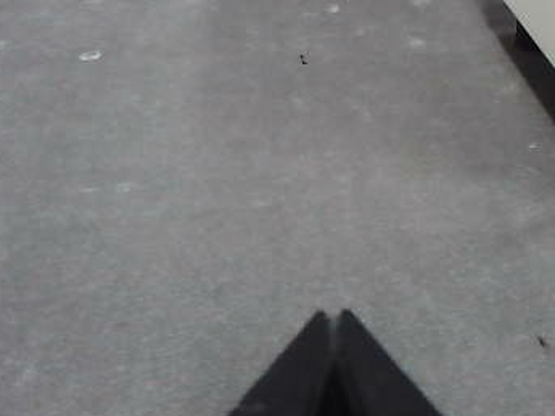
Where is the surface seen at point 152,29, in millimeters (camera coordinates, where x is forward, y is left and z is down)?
(526, 90, -129)

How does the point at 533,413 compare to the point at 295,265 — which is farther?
the point at 295,265

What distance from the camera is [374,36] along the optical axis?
487 mm

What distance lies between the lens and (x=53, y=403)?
0.884ft

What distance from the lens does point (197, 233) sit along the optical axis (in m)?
0.34

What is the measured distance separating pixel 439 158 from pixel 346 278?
0.325ft

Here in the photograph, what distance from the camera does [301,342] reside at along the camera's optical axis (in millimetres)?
111

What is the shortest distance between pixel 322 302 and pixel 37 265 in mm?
127

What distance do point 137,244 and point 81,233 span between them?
0.097 feet

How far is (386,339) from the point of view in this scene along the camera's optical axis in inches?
10.87

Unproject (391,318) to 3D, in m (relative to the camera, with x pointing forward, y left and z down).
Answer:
(0.284, -0.044, 0.043)

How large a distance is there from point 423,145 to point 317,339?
0.27m

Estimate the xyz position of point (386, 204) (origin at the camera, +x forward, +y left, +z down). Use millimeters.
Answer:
(340, -51, -1)

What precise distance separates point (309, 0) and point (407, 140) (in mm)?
210

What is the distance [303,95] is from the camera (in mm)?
431

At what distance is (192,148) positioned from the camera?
1.293ft

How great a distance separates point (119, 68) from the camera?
1.572ft

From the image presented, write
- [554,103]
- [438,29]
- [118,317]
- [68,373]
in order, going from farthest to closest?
[438,29]
[554,103]
[118,317]
[68,373]

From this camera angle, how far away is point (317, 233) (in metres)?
0.33

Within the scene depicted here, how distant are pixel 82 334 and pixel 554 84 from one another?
0.956 feet

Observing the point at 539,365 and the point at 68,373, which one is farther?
the point at 68,373

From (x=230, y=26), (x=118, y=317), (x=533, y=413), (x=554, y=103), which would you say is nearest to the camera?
(x=533, y=413)

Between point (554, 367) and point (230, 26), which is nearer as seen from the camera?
point (554, 367)
